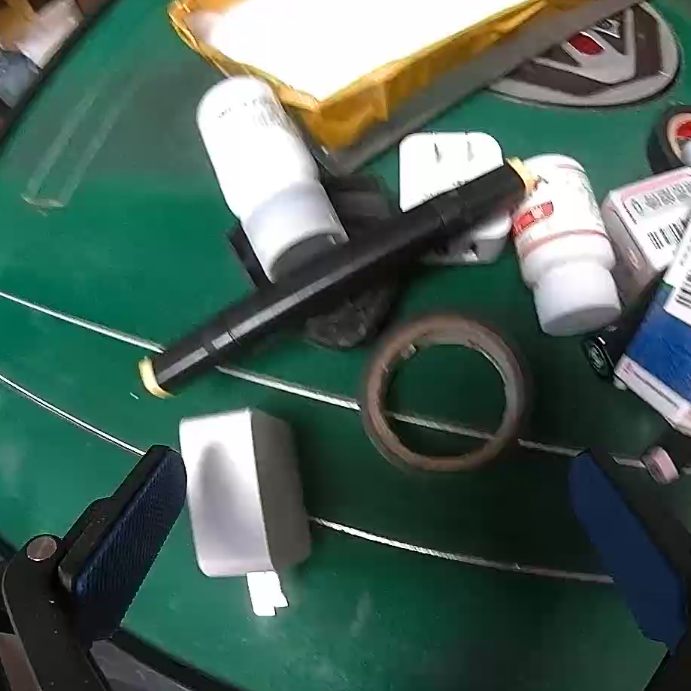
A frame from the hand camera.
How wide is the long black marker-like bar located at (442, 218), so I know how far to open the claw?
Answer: 15 mm wide.
